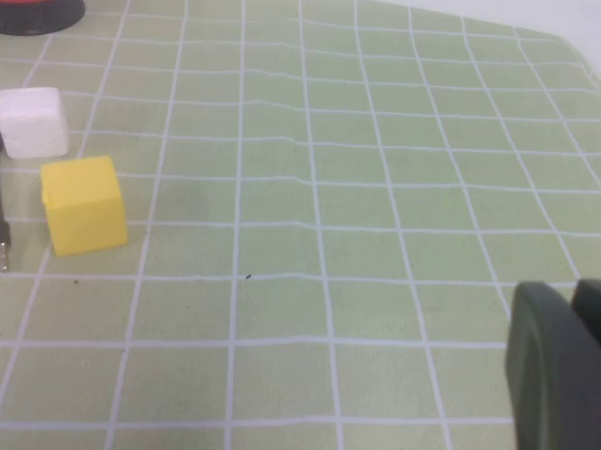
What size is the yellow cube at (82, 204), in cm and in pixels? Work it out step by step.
True span ≈ 4.8 cm
Opposite edges: (75, 160), (91, 249)
Span in pixels = √((91 - 75)² + (249 - 160)²) = 90 px
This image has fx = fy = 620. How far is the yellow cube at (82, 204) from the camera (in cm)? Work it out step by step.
Depth = focal length × true span / span in pixels = 620 × 4.8 / 90 = 33.1 cm
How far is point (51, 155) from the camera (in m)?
0.384
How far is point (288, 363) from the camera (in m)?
0.298
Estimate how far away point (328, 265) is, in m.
0.348
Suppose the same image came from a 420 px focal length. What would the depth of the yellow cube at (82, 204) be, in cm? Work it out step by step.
Depth = focal length × true span / span in pixels = 420 × 4.8 / 90 = 22.4 cm
